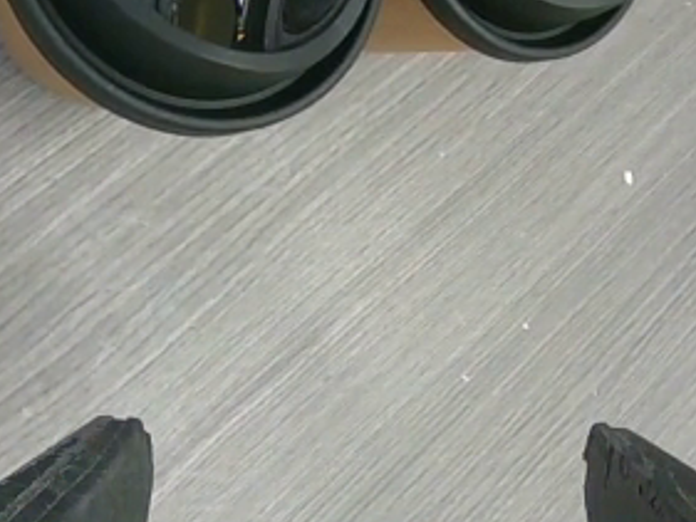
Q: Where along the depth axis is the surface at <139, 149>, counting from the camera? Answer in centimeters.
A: Estimated at 30.7 centimeters.
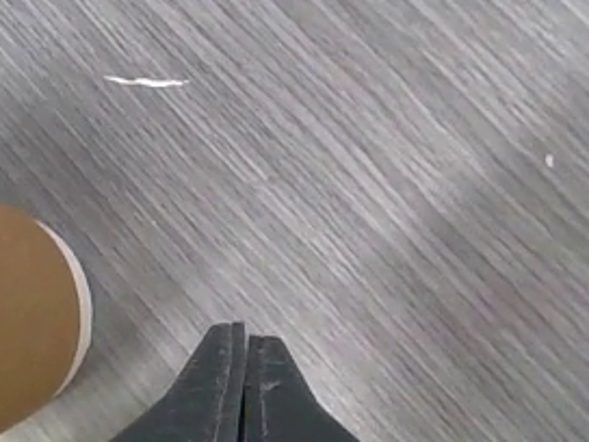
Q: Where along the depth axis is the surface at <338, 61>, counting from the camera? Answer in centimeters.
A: Estimated at 23.0 centimeters.
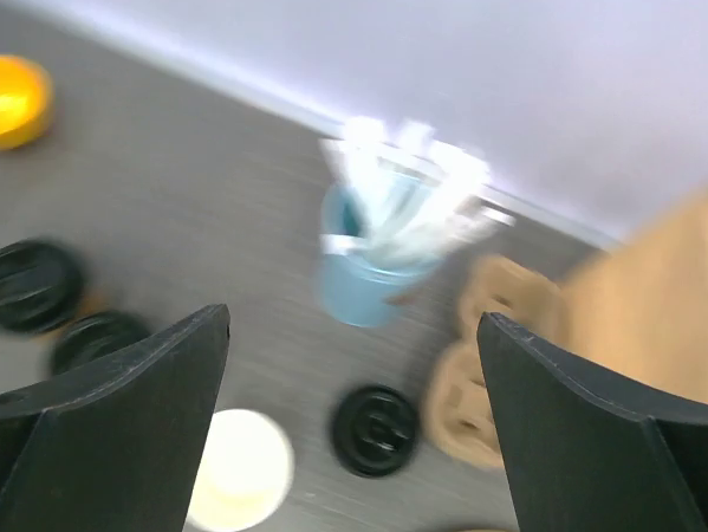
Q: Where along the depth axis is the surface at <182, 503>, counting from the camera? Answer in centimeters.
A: Estimated at 11.4 centimeters.
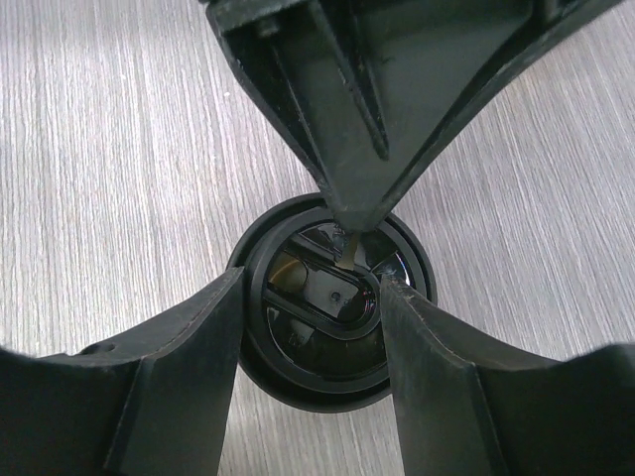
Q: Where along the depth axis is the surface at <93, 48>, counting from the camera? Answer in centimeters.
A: Estimated at 27.2 centimeters.
